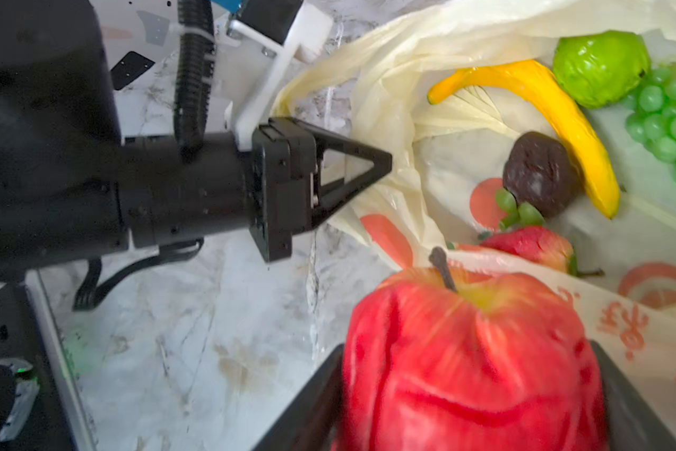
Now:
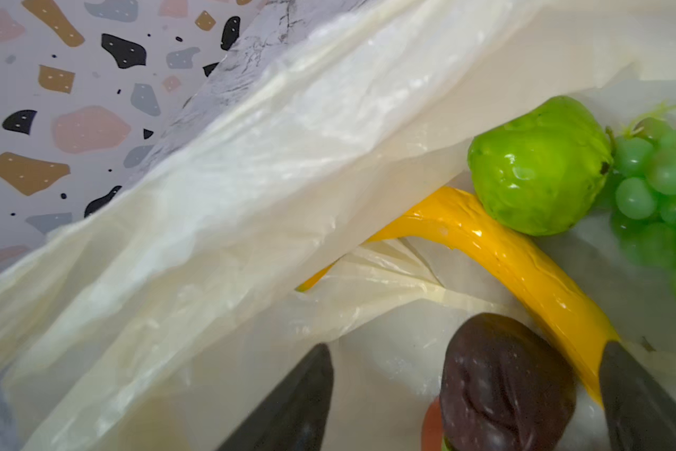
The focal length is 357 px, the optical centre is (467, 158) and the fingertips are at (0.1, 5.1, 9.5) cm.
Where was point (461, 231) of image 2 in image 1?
[533, 88]
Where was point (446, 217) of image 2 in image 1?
[525, 78]
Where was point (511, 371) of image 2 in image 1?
[555, 153]
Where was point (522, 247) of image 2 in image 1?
[573, 105]
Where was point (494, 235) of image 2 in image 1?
[558, 93]
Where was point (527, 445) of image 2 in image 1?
[556, 192]
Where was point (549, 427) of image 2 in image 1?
[567, 194]
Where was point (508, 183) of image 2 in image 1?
[584, 58]
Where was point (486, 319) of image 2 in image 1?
[544, 131]
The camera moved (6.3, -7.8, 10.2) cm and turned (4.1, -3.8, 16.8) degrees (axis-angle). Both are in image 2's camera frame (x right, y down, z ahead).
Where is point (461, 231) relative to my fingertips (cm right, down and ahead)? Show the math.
Same point in image 1: (533, 88)
Lens distortion: small, but non-square pixels can throw off triangulation
Estimated depth: about 19.1 cm
Right of the camera: about -0.3 cm
Down from the camera: about 3.7 cm
From the fingertips = (right, down, depth) - fingertips = (-0.3, 3.7, 19.1) - (0.1, 5.1, 9.5) = (-0.4, -1.4, 9.6) cm
Would the fingertips close on that exact spot? no
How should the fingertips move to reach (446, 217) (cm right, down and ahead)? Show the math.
Same point in image 1: (525, 78)
Lens distortion: small, but non-square pixels can throw off triangulation
Estimated depth: about 19.6 cm
Right of the camera: about -1.1 cm
Down from the camera: about 3.0 cm
From the fingertips = (right, down, depth) - fingertips = (-1.1, 3.0, 19.6) - (0.1, 5.1, 9.5) = (-1.2, -2.1, 10.1) cm
Would the fingertips close on that exact spot? no
